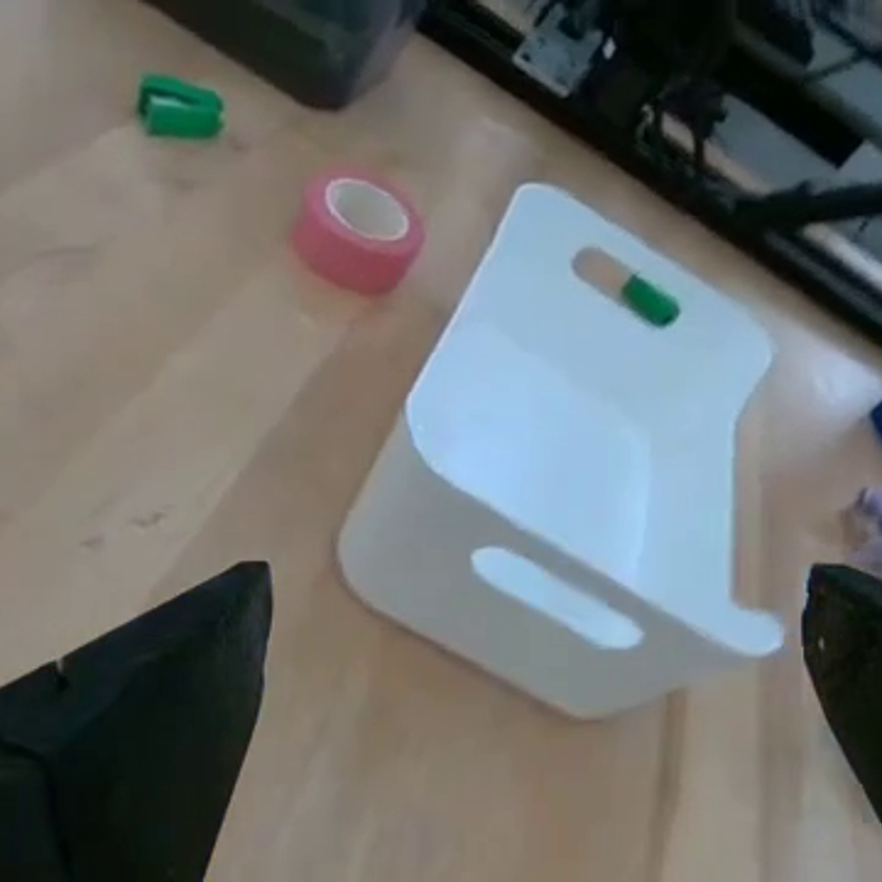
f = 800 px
> The red tape roll located at [361, 229]: lateral and vertical shift needed to align the TCP? Use a full sentence.
In the plane perpendicular to the gripper's axis, the tool must move to align with the red tape roll located at [361, 229] by 5.8 cm to the left and 2.4 cm up.
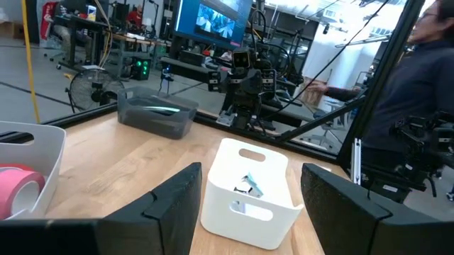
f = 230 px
> The white bin located at [259, 227]: lateral and vertical shift needed to align the TCP? Use a full sentence.
In the plane perpendicular to the gripper's axis, the tool must move to align with the white bin located at [259, 227] by 3.1 cm to the right and 17.9 cm down.
